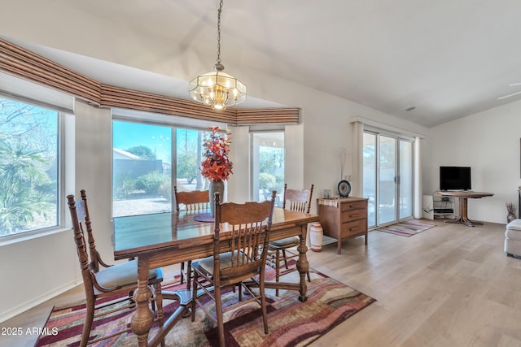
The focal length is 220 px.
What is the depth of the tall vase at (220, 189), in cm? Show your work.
Endpoints: (214, 180), (214, 216)
Real span ≈ 32.0 cm
Apparent span = 216 − 180 = 36 px
Distance from the camera = focal length × real span ÷ apparent span = 220 × 32.0 ÷ 36 = 195.6 cm
